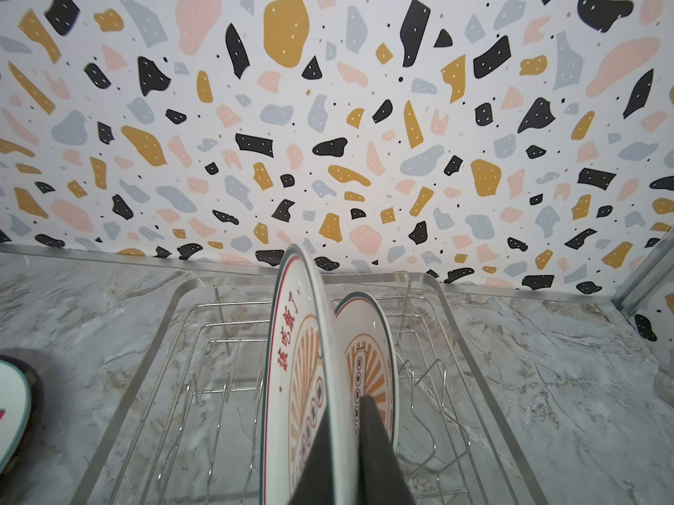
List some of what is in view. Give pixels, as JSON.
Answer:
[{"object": "held plate", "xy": [303, 349]}]

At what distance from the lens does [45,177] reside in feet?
1.534

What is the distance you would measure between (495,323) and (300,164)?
1.267 feet

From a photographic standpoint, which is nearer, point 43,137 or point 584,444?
point 584,444

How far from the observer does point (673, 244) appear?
0.432m

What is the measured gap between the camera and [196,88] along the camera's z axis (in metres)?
0.377

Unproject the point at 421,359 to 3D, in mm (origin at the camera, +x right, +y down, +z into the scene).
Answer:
(121, 141, 394)

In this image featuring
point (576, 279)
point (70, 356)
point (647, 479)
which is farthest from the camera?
point (576, 279)

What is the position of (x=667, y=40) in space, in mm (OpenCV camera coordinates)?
(380, -228, 303)

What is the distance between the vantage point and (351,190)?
17.54 inches

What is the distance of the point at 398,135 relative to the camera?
1.283 ft

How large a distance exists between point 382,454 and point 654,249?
25.99 inches

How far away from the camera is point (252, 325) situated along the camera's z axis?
425 millimetres

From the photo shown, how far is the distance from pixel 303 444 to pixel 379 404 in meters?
0.059

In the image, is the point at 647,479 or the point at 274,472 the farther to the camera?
the point at 647,479

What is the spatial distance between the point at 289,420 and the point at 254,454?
176 mm

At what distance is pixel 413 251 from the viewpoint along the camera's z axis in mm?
503

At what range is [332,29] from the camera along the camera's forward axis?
1.077ft
